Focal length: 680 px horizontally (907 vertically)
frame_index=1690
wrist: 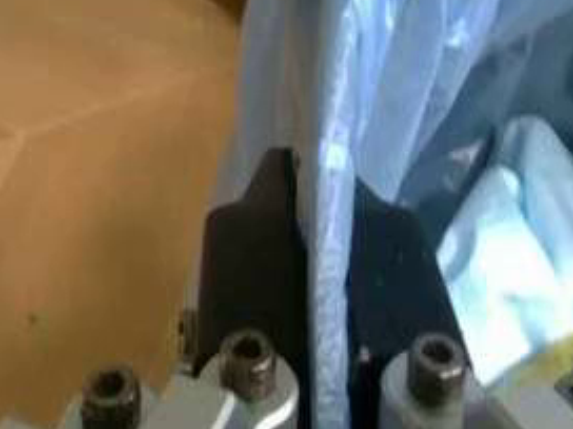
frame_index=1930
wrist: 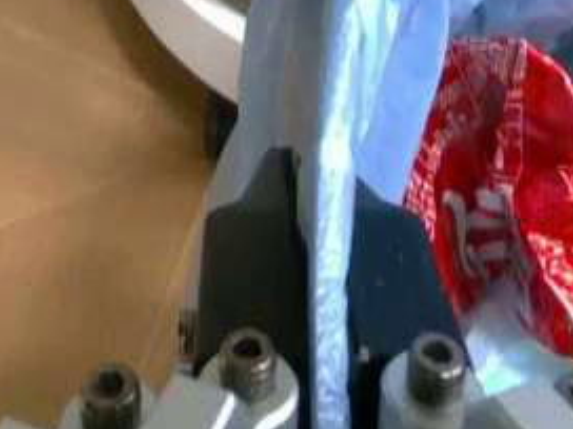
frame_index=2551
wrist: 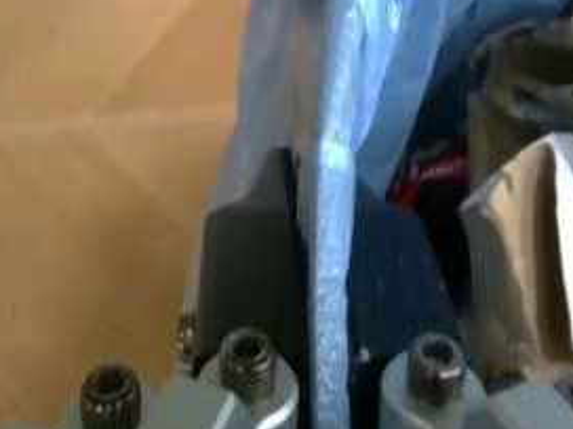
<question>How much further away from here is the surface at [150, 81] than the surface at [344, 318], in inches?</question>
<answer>The surface at [150, 81] sits 16.1in further back.</answer>
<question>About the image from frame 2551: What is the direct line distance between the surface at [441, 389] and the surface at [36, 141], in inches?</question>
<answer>Looks like 17.3in.</answer>
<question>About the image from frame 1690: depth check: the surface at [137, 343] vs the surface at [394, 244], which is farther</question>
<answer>The surface at [137, 343] is deeper.</answer>
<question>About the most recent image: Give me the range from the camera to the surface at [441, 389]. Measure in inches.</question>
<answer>Roughly 3.6in.</answer>
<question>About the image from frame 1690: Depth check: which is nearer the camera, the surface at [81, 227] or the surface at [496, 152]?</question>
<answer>The surface at [496, 152] is the nearer one.</answer>
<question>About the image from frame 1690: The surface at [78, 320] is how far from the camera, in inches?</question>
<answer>The depth is 16.2in.</answer>
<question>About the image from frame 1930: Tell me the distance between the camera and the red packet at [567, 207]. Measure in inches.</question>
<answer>Close to 7.6in.</answer>
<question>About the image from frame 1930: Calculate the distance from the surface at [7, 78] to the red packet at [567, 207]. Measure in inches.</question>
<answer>Somewhere around 16.4in.</answer>
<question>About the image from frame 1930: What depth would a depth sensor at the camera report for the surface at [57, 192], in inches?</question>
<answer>Close to 18.1in.</answer>
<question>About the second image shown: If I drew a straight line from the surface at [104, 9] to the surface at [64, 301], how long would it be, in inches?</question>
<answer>Approximately 7.4in.</answer>
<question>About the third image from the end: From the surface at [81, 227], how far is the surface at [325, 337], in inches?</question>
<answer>~14.4in</answer>
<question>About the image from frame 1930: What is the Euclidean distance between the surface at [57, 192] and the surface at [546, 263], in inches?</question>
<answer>About 13.9in apart.</answer>
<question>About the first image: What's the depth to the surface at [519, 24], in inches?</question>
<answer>About 8.0in from the camera.</answer>
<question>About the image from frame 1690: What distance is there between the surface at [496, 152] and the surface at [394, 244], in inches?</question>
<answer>I get 5.6in.</answer>
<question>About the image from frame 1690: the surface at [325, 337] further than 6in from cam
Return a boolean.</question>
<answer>false</answer>
